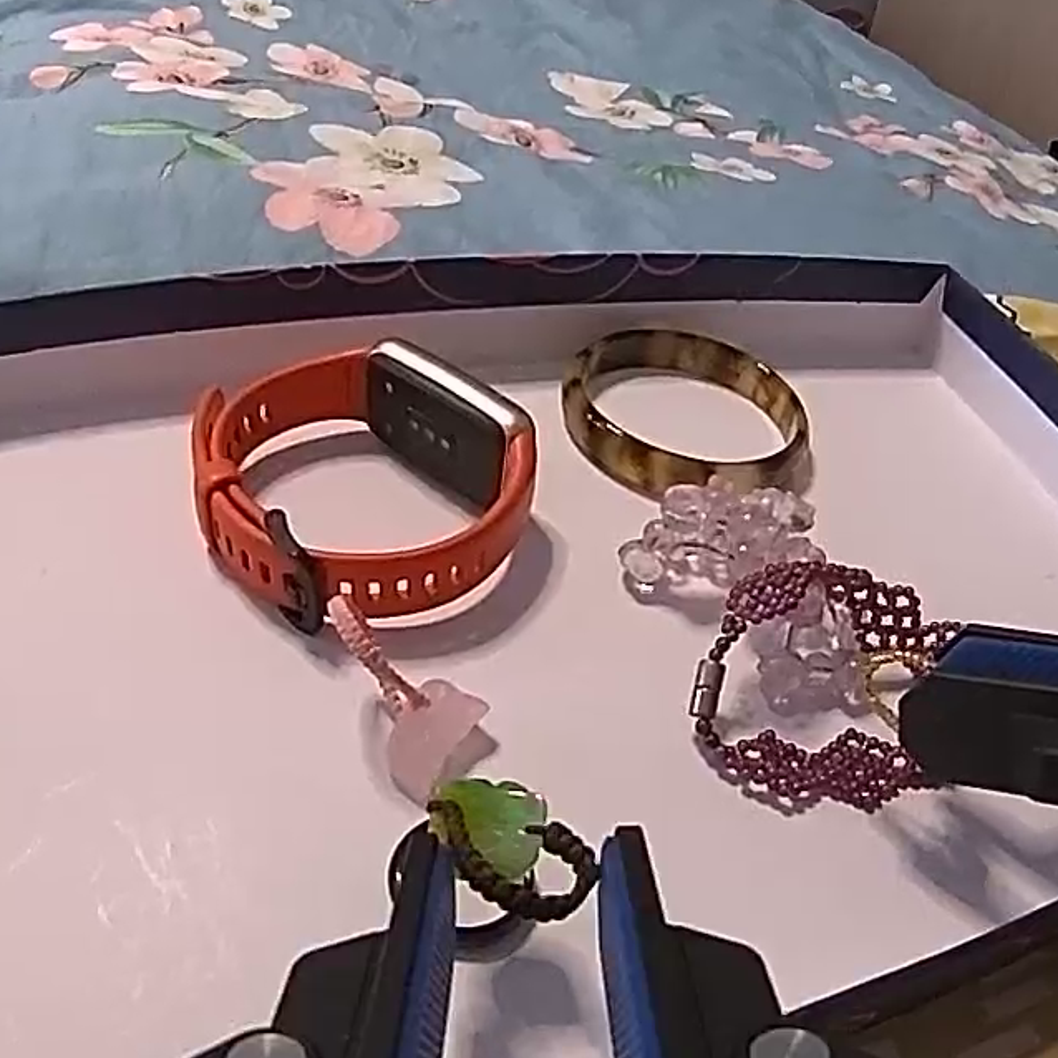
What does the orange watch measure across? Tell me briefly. My estimate is 66 millimetres.
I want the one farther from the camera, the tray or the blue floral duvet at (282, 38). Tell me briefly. The blue floral duvet is farther.
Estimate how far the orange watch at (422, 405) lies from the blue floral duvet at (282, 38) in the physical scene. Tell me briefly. Estimated: 636 millimetres.
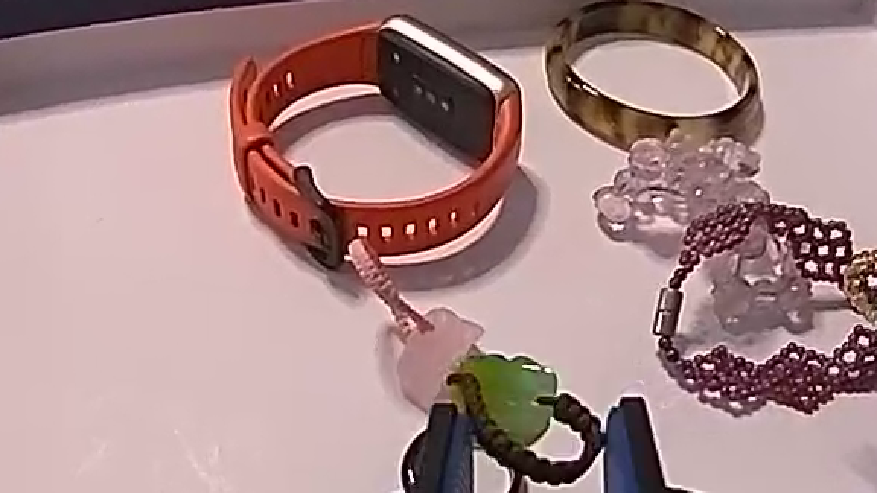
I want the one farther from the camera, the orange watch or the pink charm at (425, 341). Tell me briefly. The orange watch is farther.
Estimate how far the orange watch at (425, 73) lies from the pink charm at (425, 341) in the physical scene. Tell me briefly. Estimated: 75 millimetres.
